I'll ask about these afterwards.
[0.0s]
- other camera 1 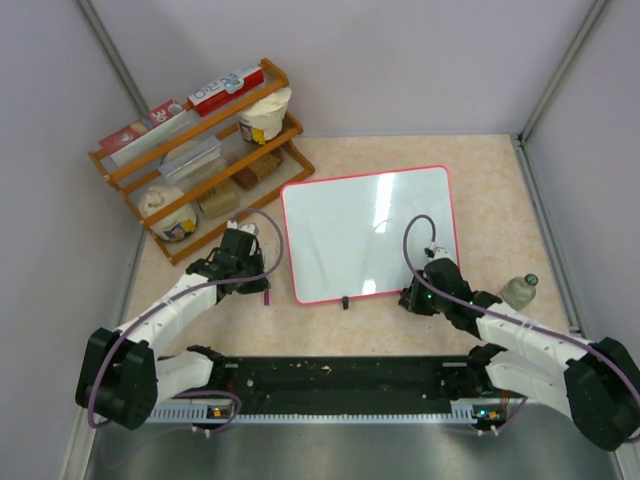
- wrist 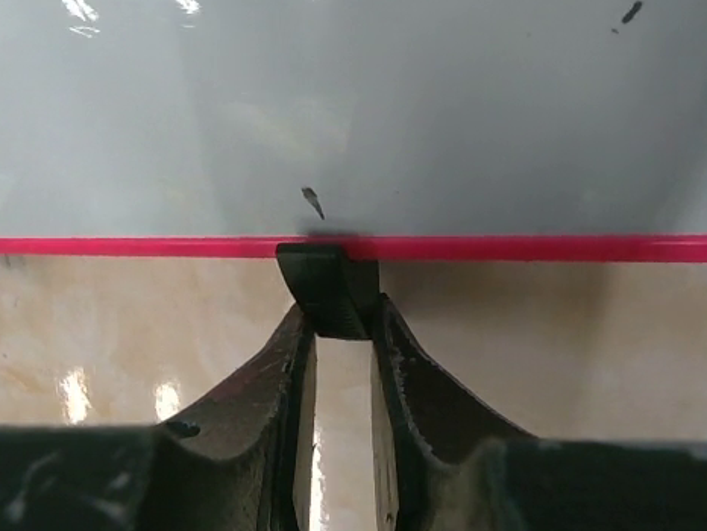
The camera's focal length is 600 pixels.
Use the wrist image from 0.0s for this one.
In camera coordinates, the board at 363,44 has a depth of 11.5 cm.
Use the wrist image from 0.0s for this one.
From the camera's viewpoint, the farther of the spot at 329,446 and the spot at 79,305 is the spot at 79,305.
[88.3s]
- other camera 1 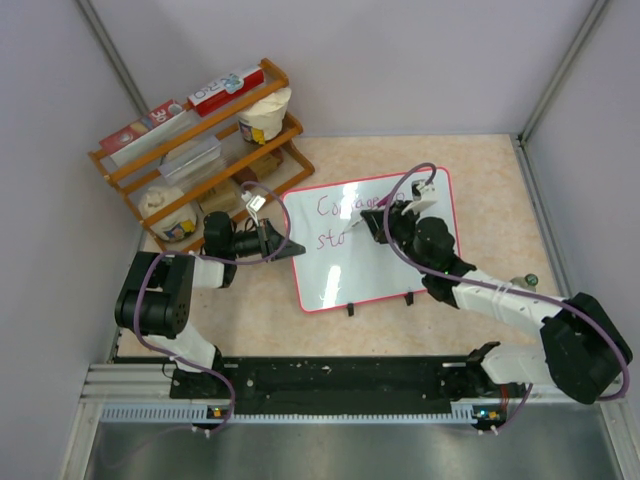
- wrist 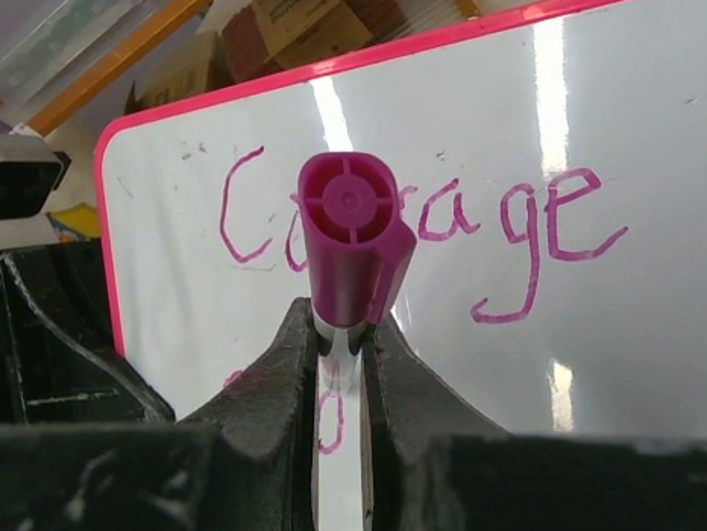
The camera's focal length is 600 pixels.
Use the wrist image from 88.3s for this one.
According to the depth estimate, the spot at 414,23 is 50.2 cm from the camera.
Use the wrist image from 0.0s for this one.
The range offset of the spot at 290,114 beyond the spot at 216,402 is 4.0 cm.
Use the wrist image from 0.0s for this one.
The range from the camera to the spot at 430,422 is 8.0 cm.
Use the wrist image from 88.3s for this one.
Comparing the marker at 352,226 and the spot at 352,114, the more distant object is the spot at 352,114.
